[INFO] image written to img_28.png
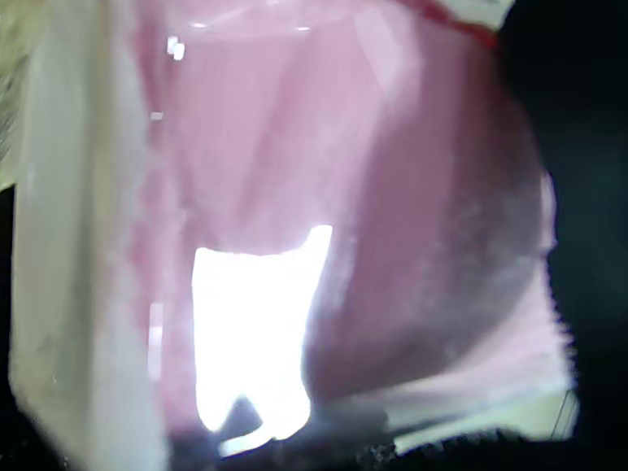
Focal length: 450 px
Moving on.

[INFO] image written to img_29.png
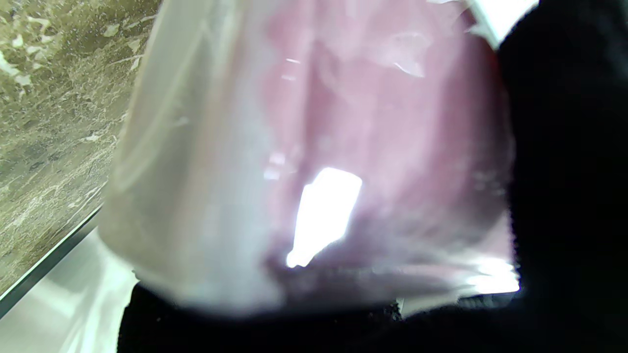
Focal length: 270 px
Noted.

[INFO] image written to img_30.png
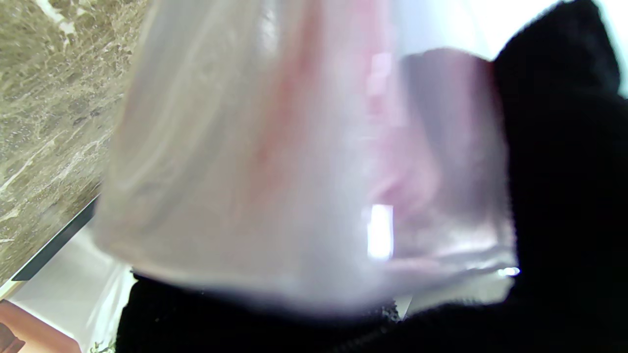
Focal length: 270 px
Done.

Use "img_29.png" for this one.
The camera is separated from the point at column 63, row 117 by 23.0 centimeters.
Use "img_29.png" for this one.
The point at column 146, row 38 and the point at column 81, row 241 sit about 42.3 centimeters from each other.
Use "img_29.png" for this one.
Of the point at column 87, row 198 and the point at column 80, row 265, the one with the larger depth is the point at column 80, row 265.
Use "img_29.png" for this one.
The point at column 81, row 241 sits 47.8 centimeters from the camera.
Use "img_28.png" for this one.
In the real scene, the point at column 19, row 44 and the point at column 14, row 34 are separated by 0.8 centimeters, point to point.
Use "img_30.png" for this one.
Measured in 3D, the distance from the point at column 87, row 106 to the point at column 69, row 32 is 8.8 centimeters.
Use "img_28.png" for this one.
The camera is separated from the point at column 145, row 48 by 9.7 centimeters.
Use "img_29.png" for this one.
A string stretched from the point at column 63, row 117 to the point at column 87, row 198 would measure 20.7 centimeters.
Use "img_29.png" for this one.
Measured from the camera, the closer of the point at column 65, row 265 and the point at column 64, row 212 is the point at column 64, row 212.
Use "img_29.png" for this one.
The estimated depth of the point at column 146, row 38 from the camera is 24.6 centimeters.
